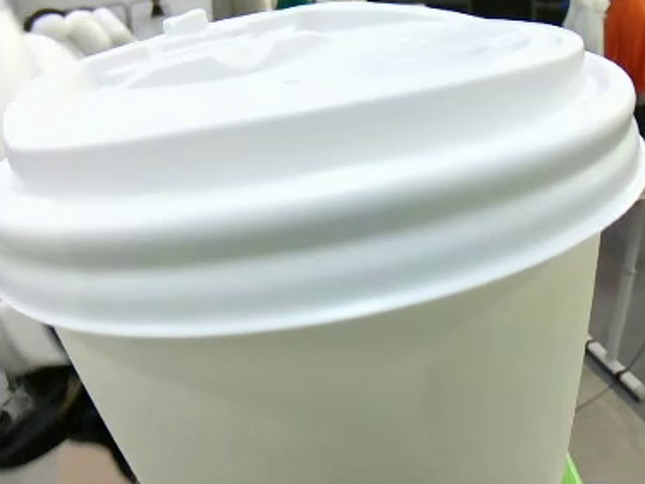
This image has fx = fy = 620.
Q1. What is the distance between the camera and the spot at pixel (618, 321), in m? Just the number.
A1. 2.25

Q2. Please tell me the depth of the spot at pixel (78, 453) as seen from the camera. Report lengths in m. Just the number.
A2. 0.82

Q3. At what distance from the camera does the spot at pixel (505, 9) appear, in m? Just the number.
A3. 5.79

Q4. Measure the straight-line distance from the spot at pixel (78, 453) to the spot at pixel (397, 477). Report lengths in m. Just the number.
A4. 0.88

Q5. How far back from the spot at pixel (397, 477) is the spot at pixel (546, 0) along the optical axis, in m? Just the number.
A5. 5.76

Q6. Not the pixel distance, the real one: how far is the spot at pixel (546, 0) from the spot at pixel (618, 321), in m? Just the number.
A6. 4.68

